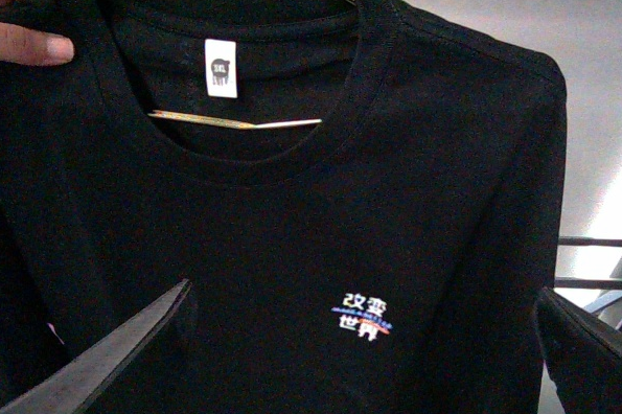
The arm's lateral step to align the jaws with the black T-shirt at pixel (302,277) is 1.0 inches to the left.
The remaining forward travel before the fingers are even with the black T-shirt at pixel (302,277) is 6.8 inches.
